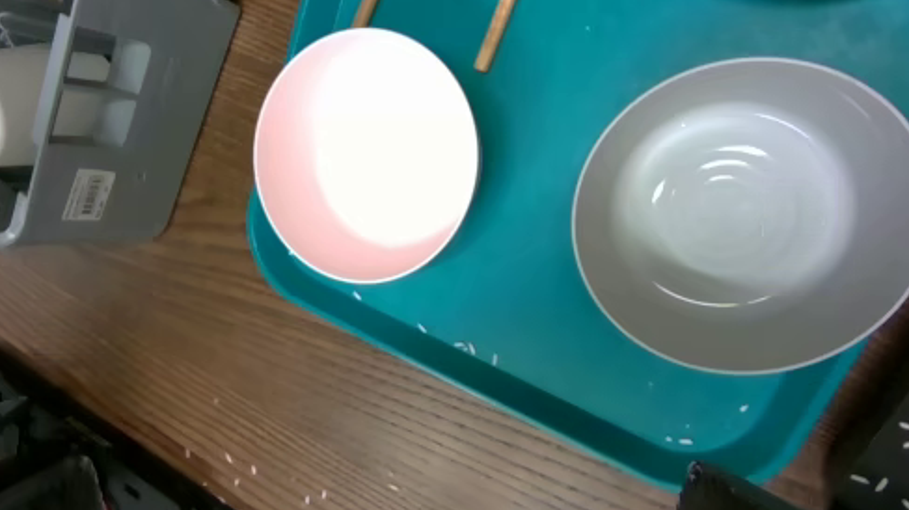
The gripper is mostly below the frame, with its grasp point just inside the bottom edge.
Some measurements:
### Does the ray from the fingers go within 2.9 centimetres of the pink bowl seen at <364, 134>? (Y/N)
Y.

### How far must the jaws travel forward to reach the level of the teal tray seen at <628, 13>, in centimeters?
The along-axis distance from the fingertips to the teal tray seen at <628, 13> works out to 22.5 centimetres.

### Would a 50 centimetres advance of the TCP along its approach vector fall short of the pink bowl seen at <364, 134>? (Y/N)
N.

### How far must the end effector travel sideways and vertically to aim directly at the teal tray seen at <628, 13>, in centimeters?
In the wrist camera view, aligning the jaws with the teal tray seen at <628, 13> takes a move of 10.8 centimetres right and 6.4 centimetres up.

